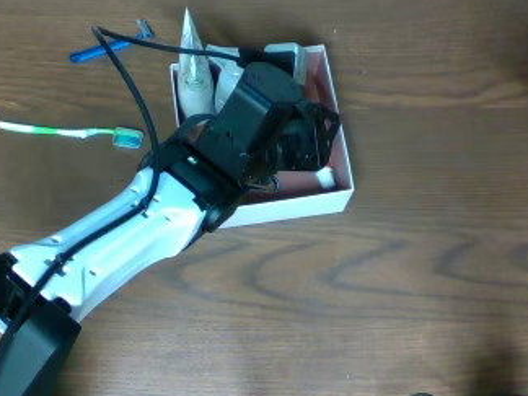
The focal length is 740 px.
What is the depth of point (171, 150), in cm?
63.6
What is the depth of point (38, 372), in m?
0.434
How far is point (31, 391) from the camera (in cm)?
45.2
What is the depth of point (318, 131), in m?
0.732
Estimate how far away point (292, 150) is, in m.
0.740
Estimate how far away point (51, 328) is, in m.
0.438
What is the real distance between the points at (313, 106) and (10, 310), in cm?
39.5
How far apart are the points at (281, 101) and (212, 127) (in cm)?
6.4
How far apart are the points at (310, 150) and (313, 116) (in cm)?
3.6
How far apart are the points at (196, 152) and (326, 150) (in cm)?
16.5
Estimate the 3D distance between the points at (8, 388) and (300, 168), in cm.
40.1
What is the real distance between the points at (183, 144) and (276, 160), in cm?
10.2
